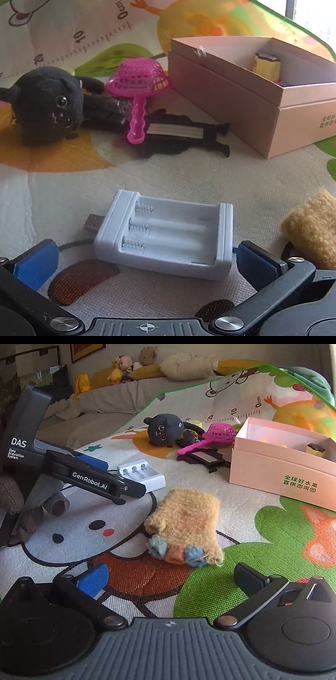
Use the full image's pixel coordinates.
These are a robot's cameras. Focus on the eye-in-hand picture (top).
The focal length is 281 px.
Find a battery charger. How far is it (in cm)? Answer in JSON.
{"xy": [167, 238], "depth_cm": 14.4}
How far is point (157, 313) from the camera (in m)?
0.132
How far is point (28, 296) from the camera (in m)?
0.073
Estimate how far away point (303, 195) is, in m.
0.199
